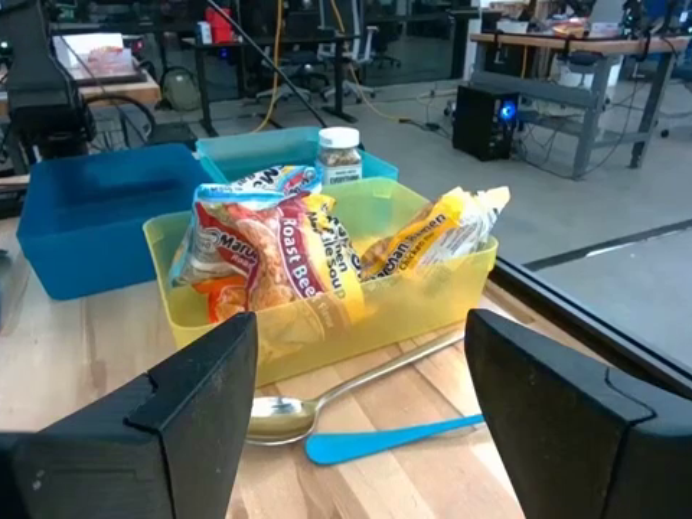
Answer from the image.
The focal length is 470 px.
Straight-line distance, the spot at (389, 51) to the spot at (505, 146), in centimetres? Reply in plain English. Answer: In the real scene, the spot at (389, 51) and the spot at (505, 146) are separated by 256.6 cm, point to point.
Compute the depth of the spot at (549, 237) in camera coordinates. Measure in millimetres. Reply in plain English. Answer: The spot at (549, 237) has a depth from the camera of 2386 mm.
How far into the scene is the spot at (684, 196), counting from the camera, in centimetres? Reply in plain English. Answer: The z-distance from the camera to the spot at (684, 196) is 281.6 cm.
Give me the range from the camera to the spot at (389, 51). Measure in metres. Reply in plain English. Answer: The camera is separated from the spot at (389, 51) by 5.340 m.
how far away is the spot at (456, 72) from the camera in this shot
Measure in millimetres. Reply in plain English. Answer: The spot at (456, 72) lies at roughly 5696 mm from the camera.
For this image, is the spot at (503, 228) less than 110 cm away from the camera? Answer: No.
